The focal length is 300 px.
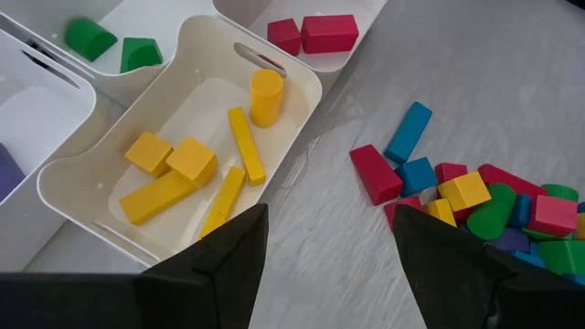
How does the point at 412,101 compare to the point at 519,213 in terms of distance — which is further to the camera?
the point at 412,101

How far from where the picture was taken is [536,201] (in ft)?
0.942

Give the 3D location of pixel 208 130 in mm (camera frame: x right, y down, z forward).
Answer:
(-90, -39, 308)

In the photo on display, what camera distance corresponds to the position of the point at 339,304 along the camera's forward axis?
0.907 feet

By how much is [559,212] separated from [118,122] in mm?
404

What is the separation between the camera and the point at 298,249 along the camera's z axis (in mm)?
287

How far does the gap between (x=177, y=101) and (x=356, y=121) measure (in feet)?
0.643

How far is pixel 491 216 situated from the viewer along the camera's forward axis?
0.282 meters

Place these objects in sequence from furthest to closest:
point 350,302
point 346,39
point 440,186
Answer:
point 346,39
point 440,186
point 350,302

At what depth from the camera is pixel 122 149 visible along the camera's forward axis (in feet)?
0.860

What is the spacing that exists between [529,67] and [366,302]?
391 millimetres

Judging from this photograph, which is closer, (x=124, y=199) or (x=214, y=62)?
(x=124, y=199)

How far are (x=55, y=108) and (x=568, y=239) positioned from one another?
52.3 centimetres

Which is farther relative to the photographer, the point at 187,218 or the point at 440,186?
the point at 440,186

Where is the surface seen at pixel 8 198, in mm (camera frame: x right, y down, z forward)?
(-182, 20, 186)

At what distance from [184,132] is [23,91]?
0.528 ft

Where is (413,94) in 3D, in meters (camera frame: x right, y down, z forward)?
(0.146, -0.090, 0.363)

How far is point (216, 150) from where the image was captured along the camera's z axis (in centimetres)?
30.2

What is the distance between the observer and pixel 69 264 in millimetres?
255

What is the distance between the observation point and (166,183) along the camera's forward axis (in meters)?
0.270

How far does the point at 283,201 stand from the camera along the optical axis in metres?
0.300

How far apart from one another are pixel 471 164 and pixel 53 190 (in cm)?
39.8

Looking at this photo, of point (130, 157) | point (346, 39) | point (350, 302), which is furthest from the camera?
point (346, 39)
